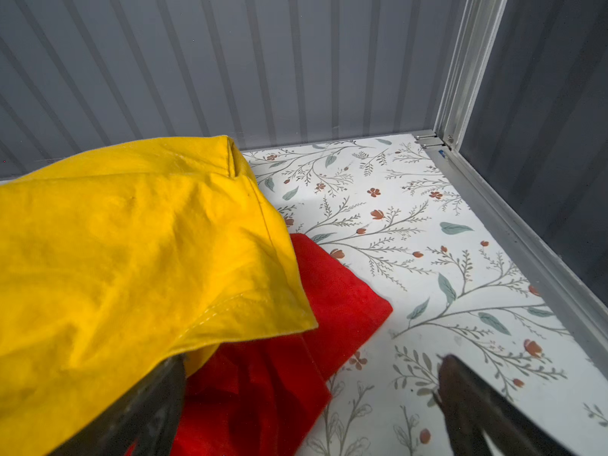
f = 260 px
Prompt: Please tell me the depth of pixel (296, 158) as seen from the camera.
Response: 396 mm

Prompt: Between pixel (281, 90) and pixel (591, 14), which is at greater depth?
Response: pixel (281, 90)

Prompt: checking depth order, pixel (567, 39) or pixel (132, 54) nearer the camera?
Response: pixel (567, 39)

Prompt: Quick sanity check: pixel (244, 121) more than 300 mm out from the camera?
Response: yes

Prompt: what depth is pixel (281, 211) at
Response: 316 mm

